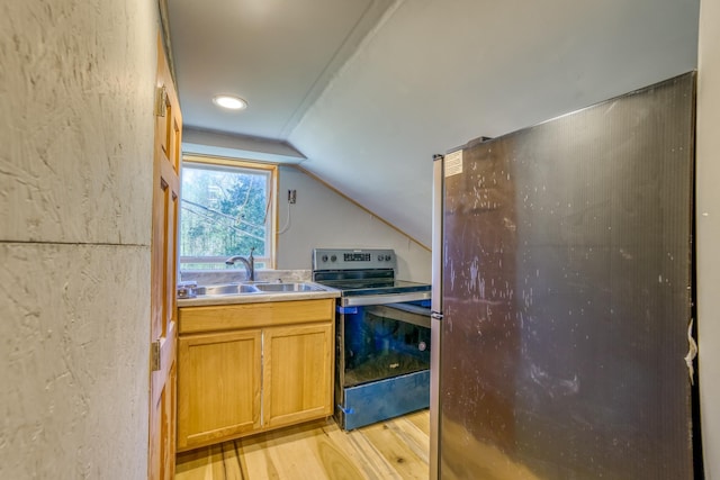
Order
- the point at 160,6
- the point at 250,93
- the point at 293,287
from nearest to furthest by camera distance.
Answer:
the point at 160,6
the point at 250,93
the point at 293,287

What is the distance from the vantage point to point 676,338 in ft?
1.86

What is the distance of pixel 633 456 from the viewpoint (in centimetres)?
63

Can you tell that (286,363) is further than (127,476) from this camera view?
Yes

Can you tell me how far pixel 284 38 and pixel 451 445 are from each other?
5.36 ft

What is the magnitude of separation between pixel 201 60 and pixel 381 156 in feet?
3.62

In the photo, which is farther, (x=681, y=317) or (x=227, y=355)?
(x=227, y=355)

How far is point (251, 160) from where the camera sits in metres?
2.64

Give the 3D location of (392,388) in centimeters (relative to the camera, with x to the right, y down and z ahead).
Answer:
(22, 102, 227)

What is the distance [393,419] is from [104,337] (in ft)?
7.12

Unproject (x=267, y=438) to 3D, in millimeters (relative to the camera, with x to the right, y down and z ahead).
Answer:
(-578, 1239, 2045)

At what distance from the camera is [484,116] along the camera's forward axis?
4.79 feet

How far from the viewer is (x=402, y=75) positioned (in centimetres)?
146

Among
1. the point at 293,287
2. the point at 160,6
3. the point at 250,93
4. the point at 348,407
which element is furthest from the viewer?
the point at 293,287

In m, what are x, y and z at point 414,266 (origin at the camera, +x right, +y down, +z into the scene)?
(0.54, 0.27, 3.25)

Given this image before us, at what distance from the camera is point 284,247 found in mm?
2734

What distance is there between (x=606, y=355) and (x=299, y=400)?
72.9 inches

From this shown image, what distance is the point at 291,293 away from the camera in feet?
6.81

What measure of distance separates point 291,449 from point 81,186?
200 centimetres

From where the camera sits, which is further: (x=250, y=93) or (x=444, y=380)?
(x=250, y=93)

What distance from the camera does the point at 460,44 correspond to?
1.21 meters

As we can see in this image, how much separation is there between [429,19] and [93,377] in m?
1.35

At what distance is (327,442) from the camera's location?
2.00 meters
